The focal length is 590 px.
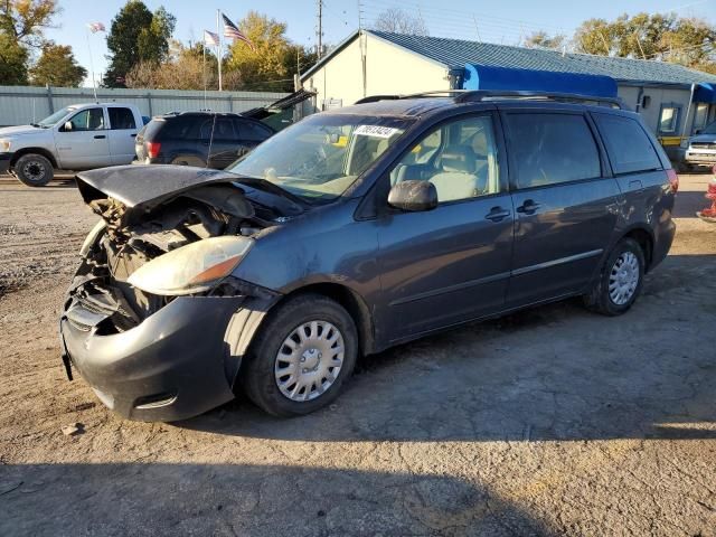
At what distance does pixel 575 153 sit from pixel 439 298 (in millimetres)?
1897

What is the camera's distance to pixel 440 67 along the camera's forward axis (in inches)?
763

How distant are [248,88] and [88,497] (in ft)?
149

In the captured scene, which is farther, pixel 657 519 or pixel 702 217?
pixel 702 217

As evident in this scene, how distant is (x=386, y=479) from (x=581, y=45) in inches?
2339

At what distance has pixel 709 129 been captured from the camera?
21.3 m

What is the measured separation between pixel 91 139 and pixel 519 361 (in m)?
13.4

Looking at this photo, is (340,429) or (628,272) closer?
(340,429)

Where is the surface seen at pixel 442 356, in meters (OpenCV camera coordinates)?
(0.62, 0.65, 4.34)

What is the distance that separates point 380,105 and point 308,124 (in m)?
0.59

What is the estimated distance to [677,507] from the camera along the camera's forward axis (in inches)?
108

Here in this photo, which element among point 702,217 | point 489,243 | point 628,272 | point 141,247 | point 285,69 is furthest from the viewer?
point 285,69

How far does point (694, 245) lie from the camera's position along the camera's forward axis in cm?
845

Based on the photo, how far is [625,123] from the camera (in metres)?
5.34

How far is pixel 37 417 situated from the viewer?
3.38 meters

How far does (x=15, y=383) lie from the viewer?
376cm

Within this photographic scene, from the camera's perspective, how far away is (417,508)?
269 centimetres

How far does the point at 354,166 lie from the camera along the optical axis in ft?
12.6

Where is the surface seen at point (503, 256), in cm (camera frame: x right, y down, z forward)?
(105, -8, 421)

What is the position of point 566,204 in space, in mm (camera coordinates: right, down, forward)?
(1630, -503, 4590)

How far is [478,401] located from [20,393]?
285cm

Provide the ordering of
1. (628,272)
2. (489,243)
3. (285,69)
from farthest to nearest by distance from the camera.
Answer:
1. (285,69)
2. (628,272)
3. (489,243)

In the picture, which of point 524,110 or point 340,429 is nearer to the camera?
point 340,429
